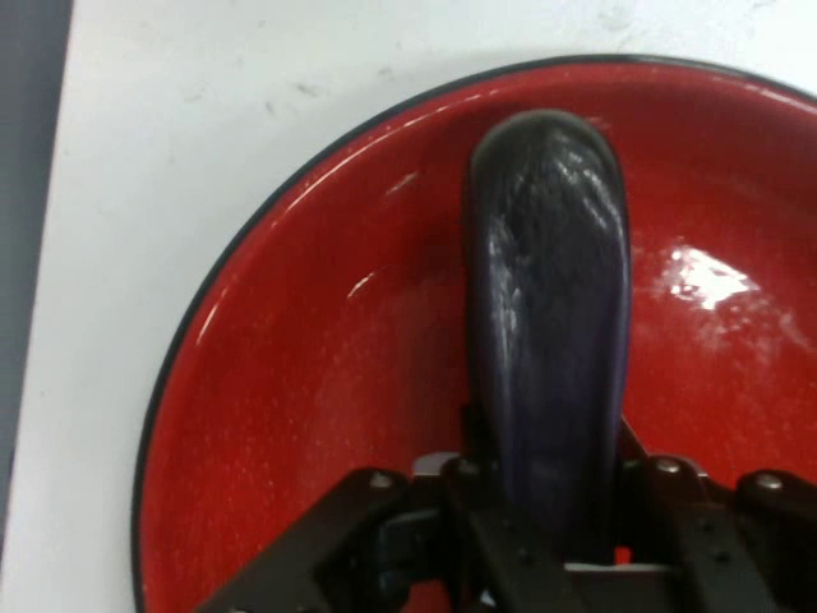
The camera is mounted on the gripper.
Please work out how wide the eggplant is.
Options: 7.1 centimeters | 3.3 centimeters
3.3 centimeters
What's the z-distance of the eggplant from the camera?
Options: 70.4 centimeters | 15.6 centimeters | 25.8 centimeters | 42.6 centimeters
15.6 centimeters
